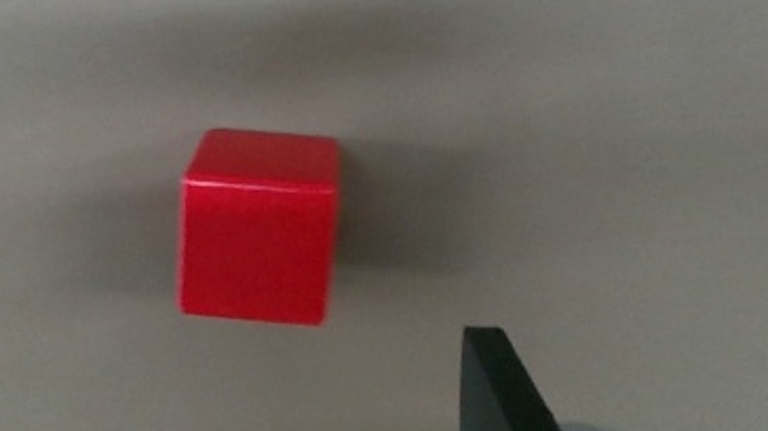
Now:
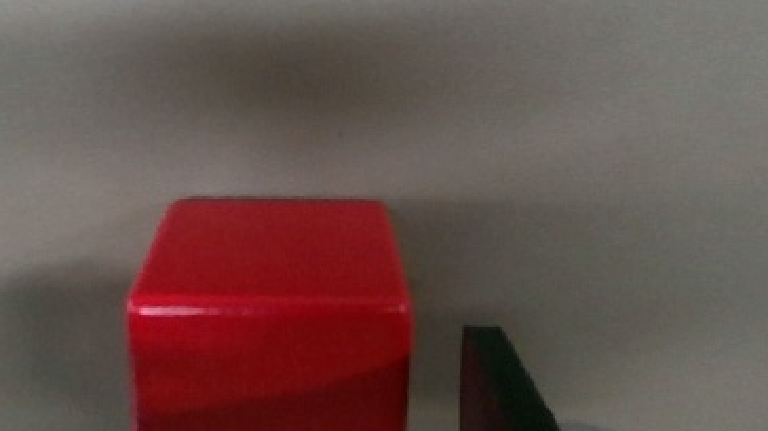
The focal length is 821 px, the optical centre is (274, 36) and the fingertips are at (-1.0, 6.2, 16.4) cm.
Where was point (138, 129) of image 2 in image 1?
[176, 87]
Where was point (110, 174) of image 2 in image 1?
[155, 115]
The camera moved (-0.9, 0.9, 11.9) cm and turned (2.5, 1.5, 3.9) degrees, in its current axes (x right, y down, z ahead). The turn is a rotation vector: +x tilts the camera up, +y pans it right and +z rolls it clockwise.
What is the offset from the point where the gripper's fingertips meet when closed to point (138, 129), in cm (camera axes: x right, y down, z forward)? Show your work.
Same point in image 1: (176, 87)
Lens distortion: too large to triangulate
Estimated depth ≈ 17.8 cm
Right of the camera = (x − centre x) × depth / focal length = (138 − 274) × 17.8 / 821 = -2.9 cm
Down from the camera = (y − centre y) × depth / focal length = (129 − 36) × 17.8 / 821 = 2.0 cm
Offset = (right, down, depth) − fingertips = (-2.9, 2.0, 17.8) − (-1.0, 6.2, 16.4) = (-1.9, -4.2, 1.4) cm
Between the fingers? no
